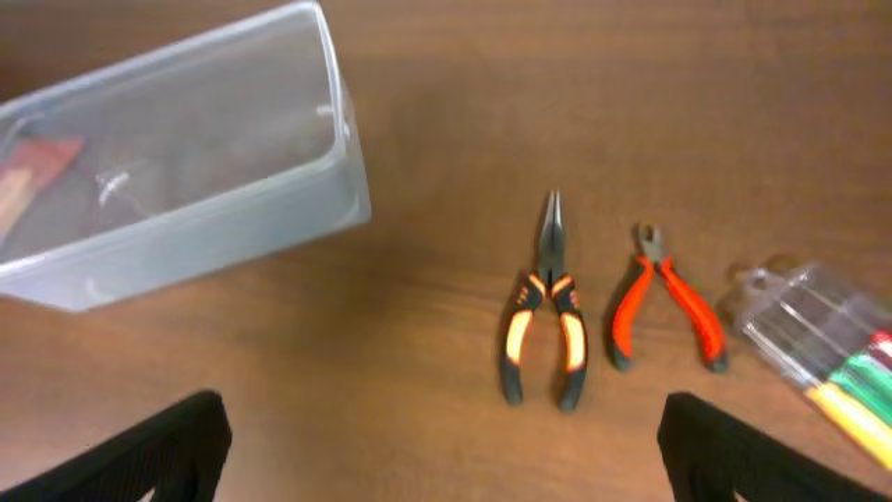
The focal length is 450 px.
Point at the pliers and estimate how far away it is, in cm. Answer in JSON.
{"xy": [549, 283], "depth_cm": 32.7}
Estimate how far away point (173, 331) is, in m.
0.384
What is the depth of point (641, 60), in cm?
41.8
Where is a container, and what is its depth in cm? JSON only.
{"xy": [212, 176], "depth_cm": 45.5}
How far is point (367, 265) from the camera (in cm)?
37.6
